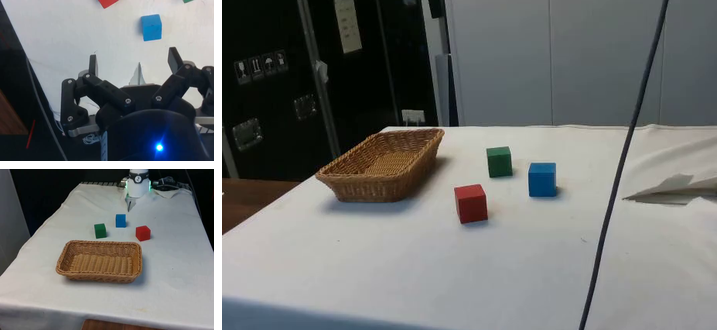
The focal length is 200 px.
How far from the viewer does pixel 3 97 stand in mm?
954

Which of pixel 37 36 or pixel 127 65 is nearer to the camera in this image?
pixel 37 36

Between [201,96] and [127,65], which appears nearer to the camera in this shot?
[127,65]

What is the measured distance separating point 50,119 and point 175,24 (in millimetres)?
863

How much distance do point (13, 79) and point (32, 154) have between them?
1.738 feet

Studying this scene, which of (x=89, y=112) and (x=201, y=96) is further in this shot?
(x=89, y=112)

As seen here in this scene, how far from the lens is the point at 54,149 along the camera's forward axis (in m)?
1.127

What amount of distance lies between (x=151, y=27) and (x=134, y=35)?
0.283ft

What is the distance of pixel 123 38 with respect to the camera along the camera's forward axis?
63.1 centimetres

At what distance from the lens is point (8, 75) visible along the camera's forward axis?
4.584 ft

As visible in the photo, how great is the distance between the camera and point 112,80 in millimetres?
769

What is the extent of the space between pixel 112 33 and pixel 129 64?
0.462 feet

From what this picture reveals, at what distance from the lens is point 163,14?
568 millimetres

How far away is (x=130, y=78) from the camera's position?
29.86 inches

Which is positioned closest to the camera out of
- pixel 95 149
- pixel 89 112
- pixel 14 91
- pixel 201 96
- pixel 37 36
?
pixel 37 36

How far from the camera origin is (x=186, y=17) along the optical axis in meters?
0.575

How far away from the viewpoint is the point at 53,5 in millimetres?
560

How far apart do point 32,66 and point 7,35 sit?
90.8 cm

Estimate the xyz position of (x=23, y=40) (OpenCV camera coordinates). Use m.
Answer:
(-0.269, -0.137, 0.650)

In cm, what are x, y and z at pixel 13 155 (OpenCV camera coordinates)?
(-51.4, 38.7, 111.6)

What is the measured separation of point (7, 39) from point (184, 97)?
1292 millimetres

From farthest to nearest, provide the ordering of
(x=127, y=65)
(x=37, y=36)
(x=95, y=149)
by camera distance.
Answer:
(x=95, y=149) > (x=127, y=65) > (x=37, y=36)

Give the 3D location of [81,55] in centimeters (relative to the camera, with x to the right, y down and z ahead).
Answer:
(-8.8, -9.7, 68.4)
